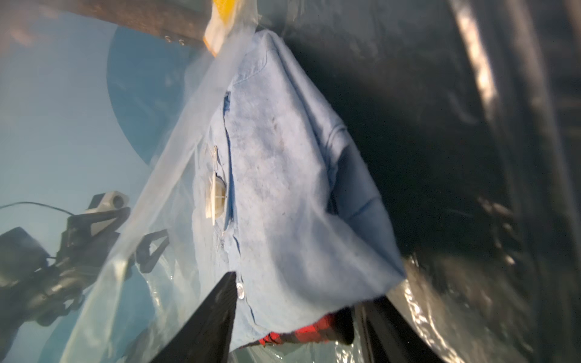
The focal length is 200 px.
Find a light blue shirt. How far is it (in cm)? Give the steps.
Pixel: (267, 127)
Endpoints: (227, 89), (320, 317)
Apparent size = sqrt((320 - 227)**2 + (317 - 89)**2) = 246 px
True size ~ 15.0 cm
Distance = focal length * true size / apparent size = 200 * 15.0 / 246 = 12.2 cm
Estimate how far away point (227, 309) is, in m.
0.088
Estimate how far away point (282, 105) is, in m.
0.109
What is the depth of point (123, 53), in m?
0.561
